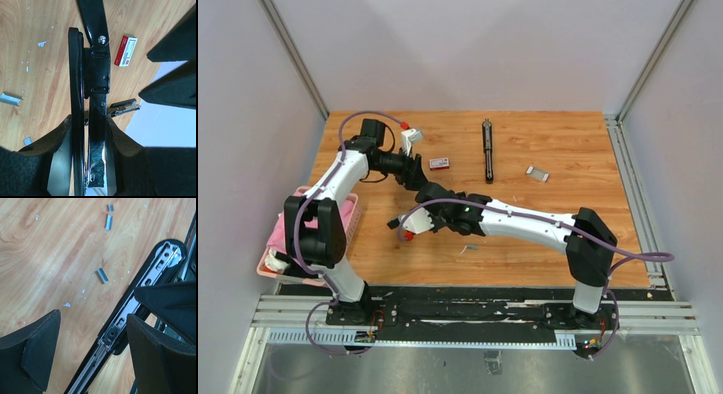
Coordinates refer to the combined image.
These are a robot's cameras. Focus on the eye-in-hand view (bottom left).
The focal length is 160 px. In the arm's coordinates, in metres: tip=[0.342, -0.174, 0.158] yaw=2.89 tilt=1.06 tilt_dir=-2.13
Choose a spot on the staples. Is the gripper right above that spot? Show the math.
Staples: pixel (102, 274)
Where the gripper would land: (51, 313)
Error right in the picture ≈ 0.100 m
Error up in the picture ≈ 0.079 m
Picture right, in the arm's axes = (cos(yaw), sin(yaw)) = (cos(2.89), sin(2.89)) = (-0.969, 0.249)
Picture up, in the arm's axes = (-sin(yaw), cos(yaw)) = (-0.249, -0.969)
Move = error right * picture right + error up * picture up = 0.100 * (-0.969, 0.249) + 0.079 * (-0.249, -0.969) = (-0.117, -0.052) m
Goal = tip + move = (0.342, -0.174) + (-0.117, -0.052) = (0.225, -0.226) m
Length of the move = sqrt((-0.117)^2 + (-0.052)^2) = 0.128 m
Lined up (within 0.02 m)? 0.128 >= 0.02, so no
